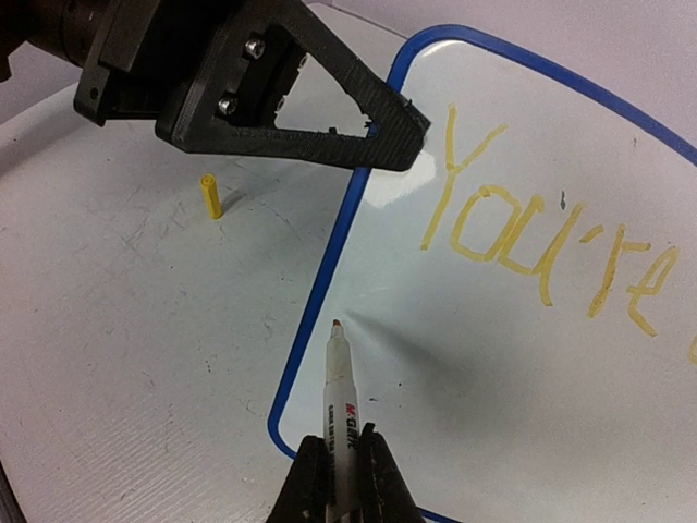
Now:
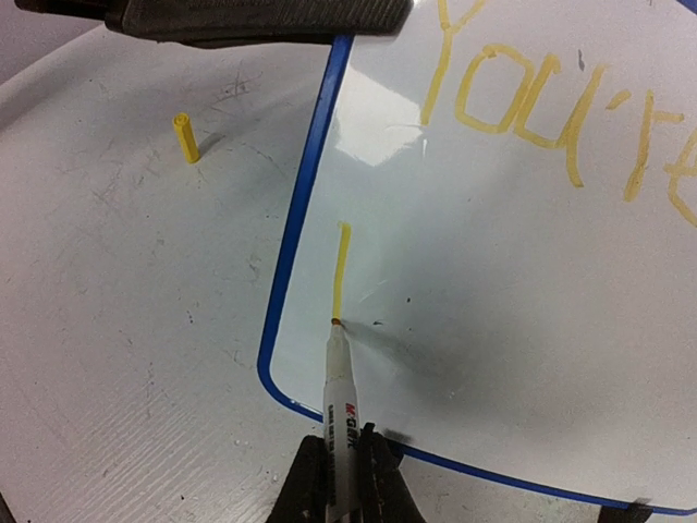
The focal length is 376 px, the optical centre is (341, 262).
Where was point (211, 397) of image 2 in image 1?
[224, 438]
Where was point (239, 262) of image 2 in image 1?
[255, 319]
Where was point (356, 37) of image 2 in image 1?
[373, 170]
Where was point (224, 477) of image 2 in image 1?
[231, 509]
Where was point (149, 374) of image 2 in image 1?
[169, 413]
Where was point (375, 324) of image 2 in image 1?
[370, 400]
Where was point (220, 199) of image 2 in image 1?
[240, 258]
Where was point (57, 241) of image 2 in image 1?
[84, 279]
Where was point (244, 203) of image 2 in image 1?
[262, 264]
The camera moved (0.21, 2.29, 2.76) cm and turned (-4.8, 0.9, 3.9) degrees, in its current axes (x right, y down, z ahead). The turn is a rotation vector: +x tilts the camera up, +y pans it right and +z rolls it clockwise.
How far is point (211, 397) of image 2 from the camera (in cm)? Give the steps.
Match in image 1: (224, 438)
Lens distortion: too large to triangulate
Depth by eye ≈ 18.8 cm
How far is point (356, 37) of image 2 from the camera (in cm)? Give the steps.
Match in image 1: (373, 170)
Lens distortion: too large to triangulate
Depth by eye ≈ 9.7 cm
